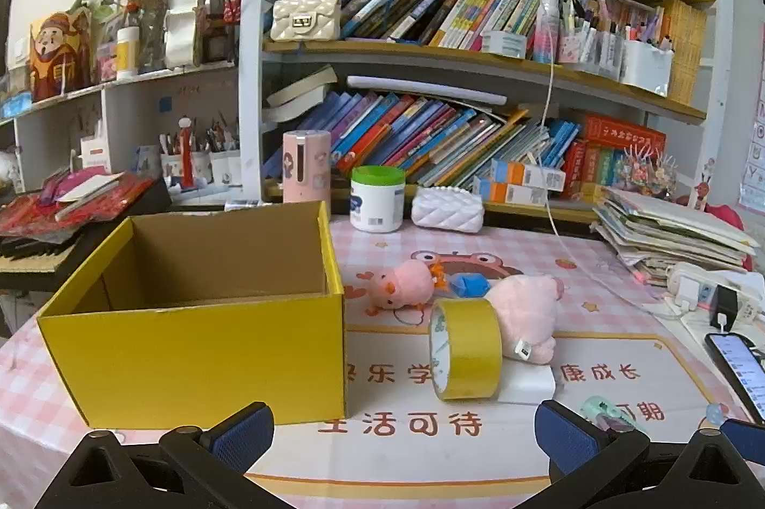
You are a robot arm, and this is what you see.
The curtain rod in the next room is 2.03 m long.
**how long is the smaller pink duck plush seen at (404, 286)
[centimetres] Number only.**
8

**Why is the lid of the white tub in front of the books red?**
The lid of that white tub is actually green, not red.

**Quick one: is the smaller pink duck plush seen at (404, 286) under 3 cm wide?**
No

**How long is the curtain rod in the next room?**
2.03 m

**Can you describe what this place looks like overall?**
It's a busy desk covered with a pink checked cloth printed with Chinese characters, holding an open box, a roll of tape and a couple of soft toys. Behind it are shelves packed with books, pens and small containers. Two dark gripper fingers with blue pads reach in from the bottom.

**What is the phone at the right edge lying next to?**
A power strip with chargers plugged in

